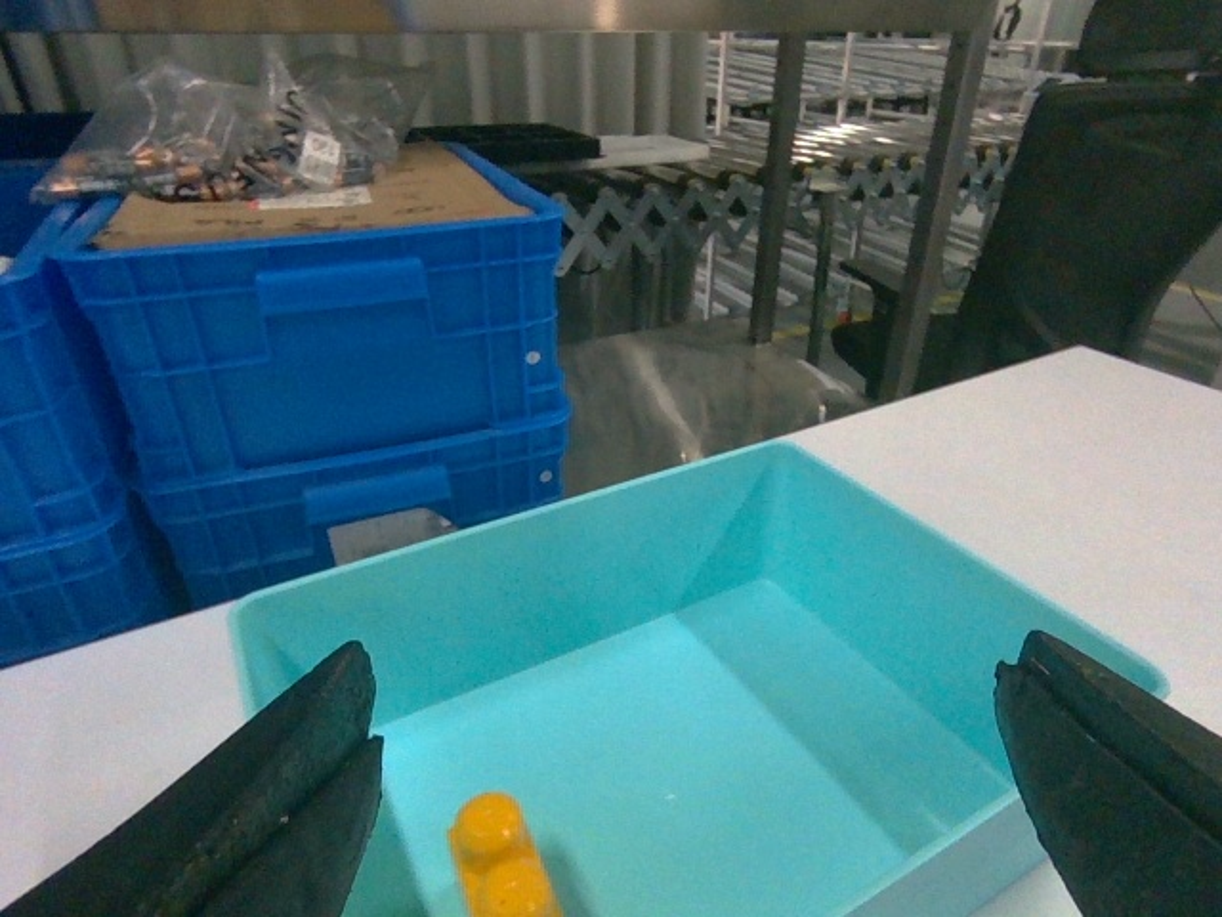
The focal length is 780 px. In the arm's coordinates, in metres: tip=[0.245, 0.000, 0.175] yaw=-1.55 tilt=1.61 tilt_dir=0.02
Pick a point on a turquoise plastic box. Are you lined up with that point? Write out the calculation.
Turquoise plastic box: pixel (762, 650)
Going straight down, the gripper lands: below the image
Offset right in the image ≈ 0.070 m
Offset up in the image ≈ 0.275 m
Image right, in the arm's axes = (cos(yaw), sin(yaw)) = (cos(-1.55), sin(-1.55)) = (0.021, -1.000)
Image up, in the arm's axes = (-sin(yaw), cos(yaw)) = (1.000, 0.021)
Move = offset right × image right + offset up × image up = 0.070 × (0.021, -1.000) + 0.275 × (1.000, 0.021) = (0.276, -0.064) m
New position = tip + move = (0.245, 0.000) + (0.276, -0.064) = (0.521, -0.064) m
Distance to move = √(0.276² + (-0.064)²) = 0.283 m
Lined up (within 0.02 m)? 0.283 ≥ 0.02, so no
